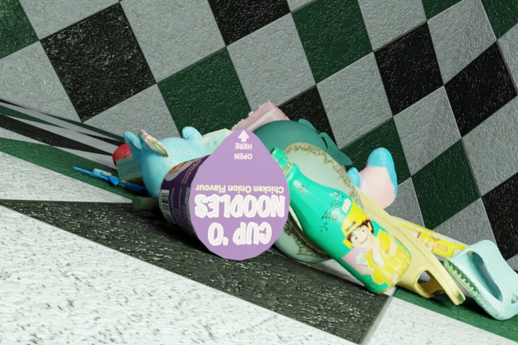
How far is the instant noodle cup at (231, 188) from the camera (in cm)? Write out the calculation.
Edge pixels: (169, 222), (274, 160)
True size across the line of sight ≈ 13.6 cm
Apparent size = √((274 - 169)² + (222 - 160)²) = 122 px
Focal length ≈ 730 px
Distance = focal length × true size / apparent size = 730 × 13.6 / 122 = 81.4 cm
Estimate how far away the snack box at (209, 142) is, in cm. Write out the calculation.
Edge pixels: (113, 159), (230, 133)
True size across the line of sight ≈ 19.7 cm
Apparent size = √((230 - 113)² + (159 - 133)²) = 120 px
Distance = focal length × true size / apparent size = 730 × 19.7 / 120 = 119.8 cm
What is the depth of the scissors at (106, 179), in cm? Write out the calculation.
Edge pixels: (73, 166), (144, 194)
True size across the line of sight ≈ 11.4 cm
Apparent size = √((144 - 73)² + (194 - 166)²) = 76 px
Distance = focal length × true size / apparent size = 730 × 11.4 / 76 = 109.5 cm
